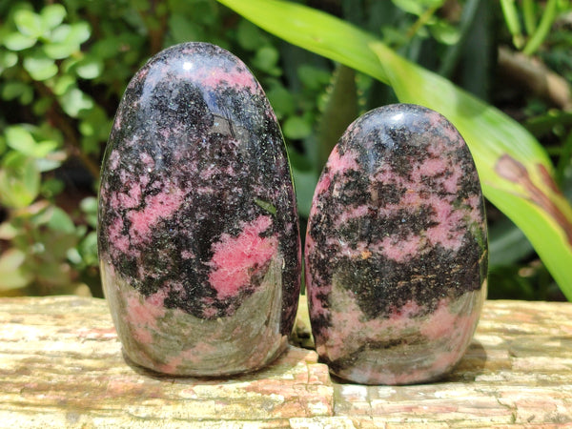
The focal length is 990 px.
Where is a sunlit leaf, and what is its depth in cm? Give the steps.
Location: (40, 67)
Edge pixels: (24, 61), (56, 72)
Size in the image = √((56 − 24)² + (72 − 61)²) = 34 px
Physical size ≈ 1.6 cm
Depth = focal length × physical size / size in the image = 990 × 1.6 / 34 = 46.6 cm
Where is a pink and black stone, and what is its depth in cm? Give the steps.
Location: (198, 217)
Edge pixels: (190, 43), (207, 375)
Size in the image = √((207 − 190)² + (375 − 43)²) = 332 px
Physical size ≈ 11.3 cm
Depth = focal length × physical size / size in the image = 990 × 11.3 / 332 = 33.7 cm
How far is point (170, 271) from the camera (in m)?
0.336
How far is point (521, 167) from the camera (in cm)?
40.8
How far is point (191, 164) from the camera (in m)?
0.330
